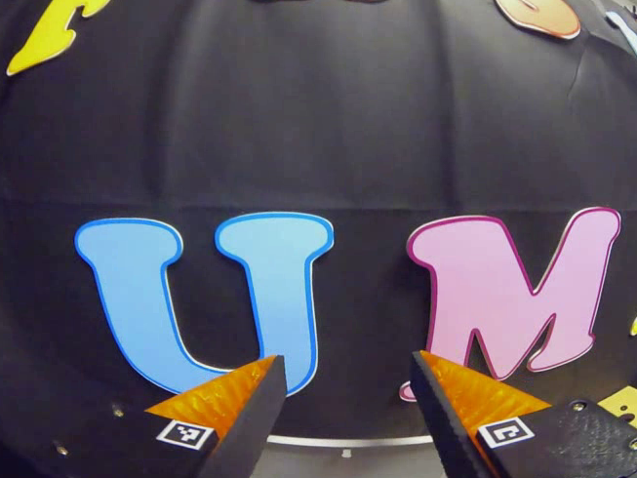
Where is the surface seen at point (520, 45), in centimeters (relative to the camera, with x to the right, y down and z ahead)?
(30.1, -32.5, 30.8)

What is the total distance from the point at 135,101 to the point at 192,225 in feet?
0.655

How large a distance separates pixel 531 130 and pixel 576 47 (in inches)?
10.83

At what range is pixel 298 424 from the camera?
377 mm

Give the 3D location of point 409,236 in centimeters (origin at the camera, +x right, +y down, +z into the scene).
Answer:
(10.1, -0.2, 33.8)

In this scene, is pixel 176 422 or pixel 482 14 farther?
pixel 482 14

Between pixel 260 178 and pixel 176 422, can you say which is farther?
pixel 260 178

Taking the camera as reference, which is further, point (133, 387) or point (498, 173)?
point (133, 387)

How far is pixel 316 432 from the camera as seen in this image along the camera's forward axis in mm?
381

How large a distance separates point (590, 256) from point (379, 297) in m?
0.333

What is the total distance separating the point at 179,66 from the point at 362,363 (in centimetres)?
48.2

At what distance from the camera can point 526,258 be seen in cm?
33.6

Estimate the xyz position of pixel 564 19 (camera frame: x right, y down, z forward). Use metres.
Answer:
(0.451, -0.451, 0.294)

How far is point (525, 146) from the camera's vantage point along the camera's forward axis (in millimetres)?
324

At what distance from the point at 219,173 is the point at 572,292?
510 millimetres

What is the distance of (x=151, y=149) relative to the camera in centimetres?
32.2

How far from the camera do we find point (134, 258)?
33.2 centimetres

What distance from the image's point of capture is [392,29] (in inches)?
12.26

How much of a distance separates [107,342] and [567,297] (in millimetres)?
659

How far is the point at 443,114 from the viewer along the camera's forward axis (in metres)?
0.323

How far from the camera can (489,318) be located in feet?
1.140
